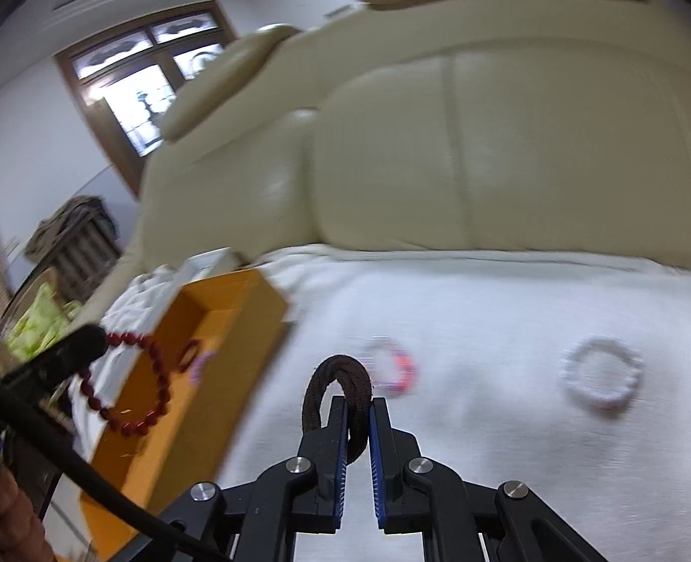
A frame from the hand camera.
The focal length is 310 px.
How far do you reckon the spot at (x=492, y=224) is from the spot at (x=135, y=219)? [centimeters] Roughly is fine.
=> ~302 centimeters
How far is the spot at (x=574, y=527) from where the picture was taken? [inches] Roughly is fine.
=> ~4 inches
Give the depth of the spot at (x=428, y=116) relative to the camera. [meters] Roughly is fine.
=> ~0.31 meters
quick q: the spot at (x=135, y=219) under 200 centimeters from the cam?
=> nope
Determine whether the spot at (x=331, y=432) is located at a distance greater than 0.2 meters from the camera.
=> nope
